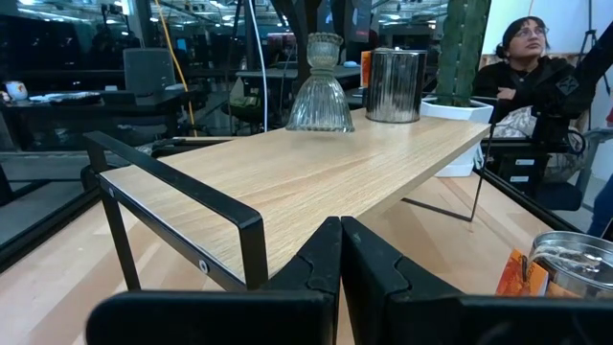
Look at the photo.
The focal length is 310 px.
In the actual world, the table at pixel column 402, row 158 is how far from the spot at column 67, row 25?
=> 3148 millimetres
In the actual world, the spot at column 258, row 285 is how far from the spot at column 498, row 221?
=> 456 millimetres
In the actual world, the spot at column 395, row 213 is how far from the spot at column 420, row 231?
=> 57 millimetres
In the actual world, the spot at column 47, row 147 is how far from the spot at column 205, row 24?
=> 1533 millimetres
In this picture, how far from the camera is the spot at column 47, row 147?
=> 2284 millimetres
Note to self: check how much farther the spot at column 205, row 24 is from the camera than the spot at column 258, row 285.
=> 2434 millimetres
